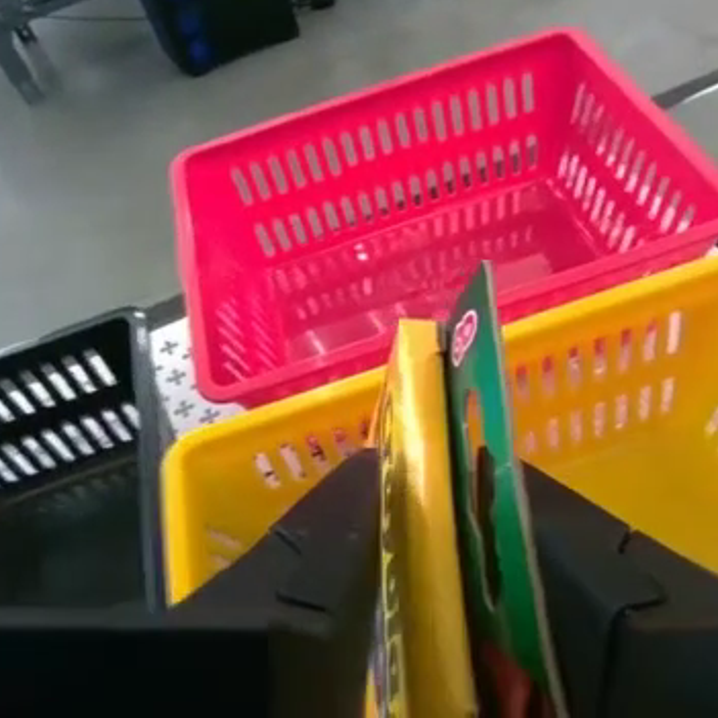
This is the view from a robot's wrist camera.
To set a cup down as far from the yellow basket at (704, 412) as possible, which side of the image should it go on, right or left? left
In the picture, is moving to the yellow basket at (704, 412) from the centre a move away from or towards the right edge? towards
